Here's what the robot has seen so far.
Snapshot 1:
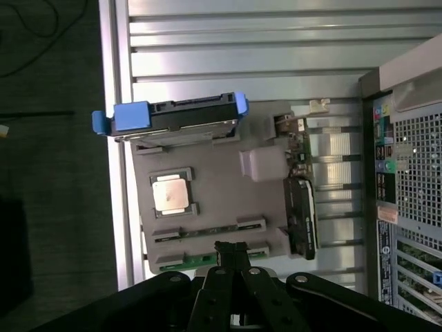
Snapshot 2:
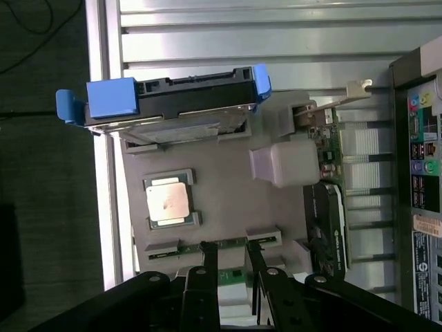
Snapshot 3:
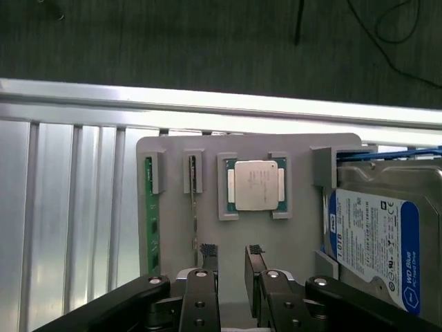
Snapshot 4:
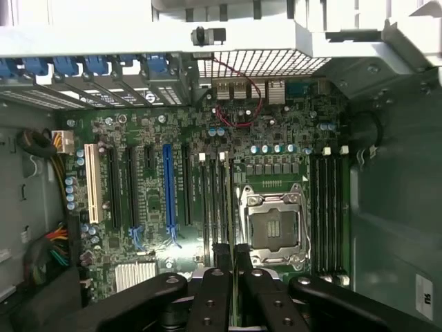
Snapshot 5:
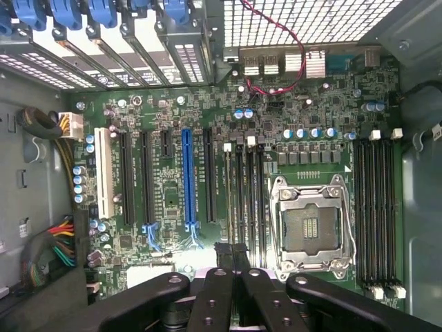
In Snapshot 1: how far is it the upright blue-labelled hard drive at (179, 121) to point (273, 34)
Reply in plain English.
The distance separating the upright blue-labelled hard drive at (179, 121) and point (273, 34) is roughly 24.0 centimeters.
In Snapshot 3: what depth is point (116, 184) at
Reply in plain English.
Seen from the camera, point (116, 184) lies at a depth of 25.4 centimeters.
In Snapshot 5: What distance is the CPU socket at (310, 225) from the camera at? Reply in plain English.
In camera coordinates, the CPU socket at (310, 225) has a depth of 26.4 centimeters.
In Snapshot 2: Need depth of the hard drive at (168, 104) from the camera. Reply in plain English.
The hard drive at (168, 104) has a depth from the camera of 15.5 centimeters.
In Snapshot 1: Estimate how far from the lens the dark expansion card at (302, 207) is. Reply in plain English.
The estimated depth of the dark expansion card at (302, 207) from the camera is 29.3 centimeters.
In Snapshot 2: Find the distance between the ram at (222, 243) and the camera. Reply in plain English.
The ram at (222, 243) has a depth from the camera of 29.8 centimeters.
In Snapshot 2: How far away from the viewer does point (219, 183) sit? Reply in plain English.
Measured from the camera, point (219, 183) is 30.4 centimeters away.
